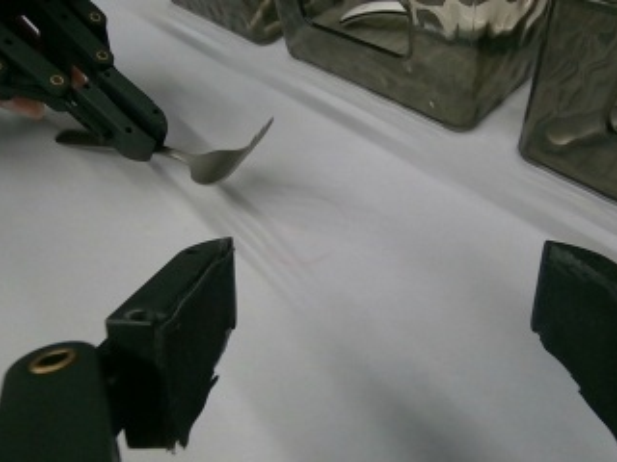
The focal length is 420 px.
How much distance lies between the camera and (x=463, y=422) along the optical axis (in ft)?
0.423

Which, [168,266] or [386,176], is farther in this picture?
[386,176]

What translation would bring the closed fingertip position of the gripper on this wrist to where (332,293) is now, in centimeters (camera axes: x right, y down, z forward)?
(-0.8, 1.9, 5.8)

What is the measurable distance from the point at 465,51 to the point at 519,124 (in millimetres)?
52

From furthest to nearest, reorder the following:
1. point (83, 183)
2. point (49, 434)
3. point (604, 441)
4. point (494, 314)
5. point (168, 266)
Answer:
point (83, 183), point (494, 314), point (604, 441), point (168, 266), point (49, 434)

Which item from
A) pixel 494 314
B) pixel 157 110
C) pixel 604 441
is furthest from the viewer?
pixel 157 110

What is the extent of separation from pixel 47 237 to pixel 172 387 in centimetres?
19.9

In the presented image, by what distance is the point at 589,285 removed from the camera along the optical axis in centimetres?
7.5

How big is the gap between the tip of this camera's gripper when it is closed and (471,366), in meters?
0.061

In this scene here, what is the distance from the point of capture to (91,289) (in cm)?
20.0

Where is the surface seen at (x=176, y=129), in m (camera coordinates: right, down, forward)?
(-0.081, -0.062, 0.265)

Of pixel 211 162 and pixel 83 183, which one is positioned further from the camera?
pixel 83 183

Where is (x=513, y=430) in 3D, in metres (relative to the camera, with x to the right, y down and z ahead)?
(0.064, 0.062, 0.124)

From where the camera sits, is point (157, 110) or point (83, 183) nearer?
point (157, 110)

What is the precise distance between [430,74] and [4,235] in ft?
0.782

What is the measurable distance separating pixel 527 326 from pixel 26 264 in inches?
9.12

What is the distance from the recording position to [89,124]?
216 mm

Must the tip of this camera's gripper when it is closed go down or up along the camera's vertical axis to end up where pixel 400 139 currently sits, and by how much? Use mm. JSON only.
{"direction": "up", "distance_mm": 54}

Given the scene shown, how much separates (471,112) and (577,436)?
14.6 centimetres

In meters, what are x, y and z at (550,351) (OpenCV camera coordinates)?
(0.053, 0.026, 0.087)

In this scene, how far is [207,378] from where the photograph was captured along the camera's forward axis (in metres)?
0.081

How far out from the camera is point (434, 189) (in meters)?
0.190

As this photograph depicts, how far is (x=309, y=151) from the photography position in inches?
8.89

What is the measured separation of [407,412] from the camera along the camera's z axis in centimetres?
13.5

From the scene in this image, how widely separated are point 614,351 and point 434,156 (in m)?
0.147

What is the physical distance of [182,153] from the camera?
22.6 centimetres

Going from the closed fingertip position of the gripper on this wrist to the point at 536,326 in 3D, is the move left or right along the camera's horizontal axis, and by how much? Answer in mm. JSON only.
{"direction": "right", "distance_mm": 35}
